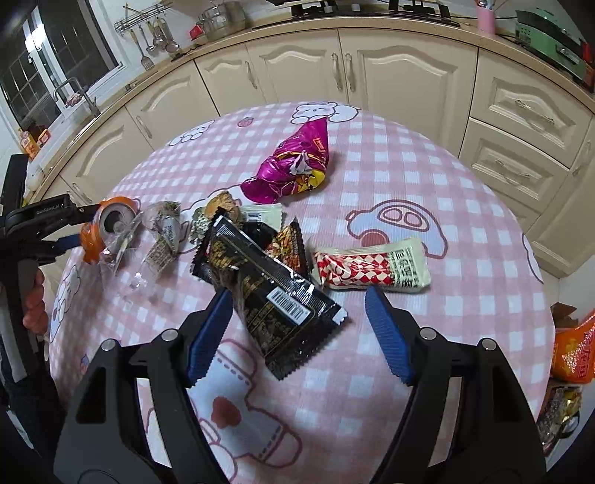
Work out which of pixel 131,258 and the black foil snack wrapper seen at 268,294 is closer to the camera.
black foil snack wrapper seen at 268,294
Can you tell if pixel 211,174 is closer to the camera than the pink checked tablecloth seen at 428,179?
no
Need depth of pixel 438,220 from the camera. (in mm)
134
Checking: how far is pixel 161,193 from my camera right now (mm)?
227
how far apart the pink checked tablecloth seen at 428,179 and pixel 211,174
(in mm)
201
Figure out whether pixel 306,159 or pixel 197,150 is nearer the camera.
pixel 306,159
